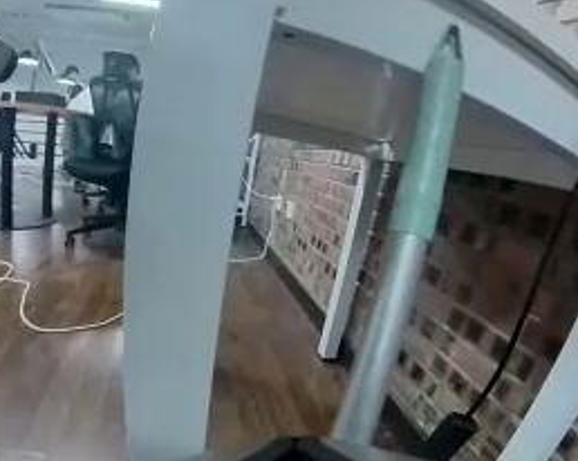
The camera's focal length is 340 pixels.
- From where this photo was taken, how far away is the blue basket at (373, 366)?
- Can't see any blue basket.
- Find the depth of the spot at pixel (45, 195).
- 213.7 cm.
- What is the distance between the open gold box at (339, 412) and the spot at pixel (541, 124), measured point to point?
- No open gold box visible.
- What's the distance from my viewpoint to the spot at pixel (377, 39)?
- 15.6 cm.
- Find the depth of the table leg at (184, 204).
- 15.2 cm.
